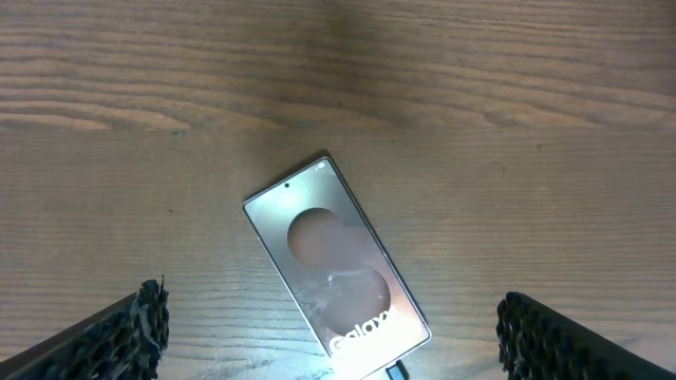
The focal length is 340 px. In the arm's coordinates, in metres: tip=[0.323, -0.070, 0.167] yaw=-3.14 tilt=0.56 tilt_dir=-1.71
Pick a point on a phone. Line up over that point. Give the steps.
Phone: pixel (324, 248)
Where the gripper would land: (319, 255)
Error right in the picture ≈ 0.004 m
Error up in the picture ≈ 0.005 m
Picture right, in the arm's axes = (cos(yaw), sin(yaw)) = (cos(-3.14), sin(-3.14)) = (-1.000, -0.002)
Picture up, in the arm's axes = (-sin(yaw), cos(yaw)) = (0.002, -1.000)
Move = error right × picture right + error up × picture up = 0.004 × (-1.000, -0.002) + 0.005 × (0.002, -1.000) = (-0.004, -0.005) m
Target = tip + move = (0.323, -0.070) + (-0.004, -0.005) = (0.319, -0.075) m
Distance to move = √((-0.004)² + (-0.005)²) = 0.006 m
Lined up to begin with (within 0.02 m)? 0.006 < 0.02, so yes
